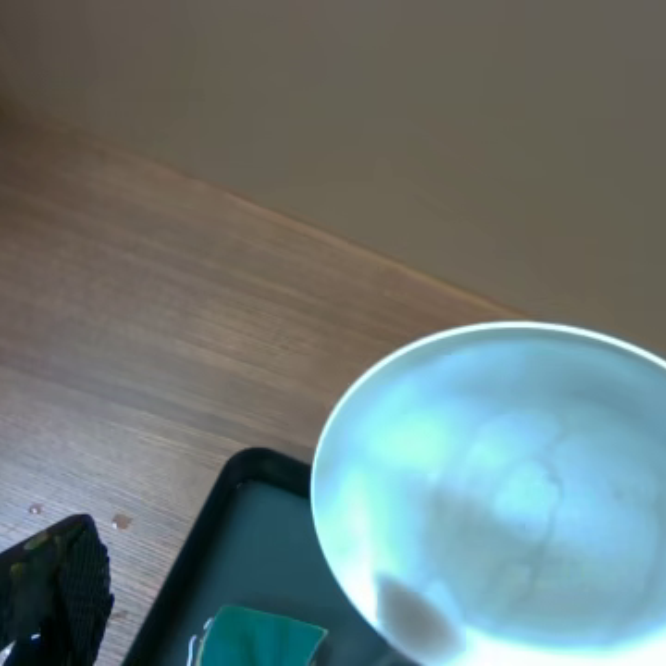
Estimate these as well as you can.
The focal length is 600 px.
> Along the approach direction, how far is the black tray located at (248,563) past the fingertips?
Looks like 225 mm.
> Shift the hand to face the black tray: how much over and up or down?
Needs 107 mm to the left and 246 mm down to point at the black tray.
> With depth held fixed, what translation aligns the gripper with the green sponge?
91 mm to the left and 245 mm down to line up with the green sponge.
> How far forward is the green sponge, measured from the fingertips along where the gripper points?
166 mm ahead.
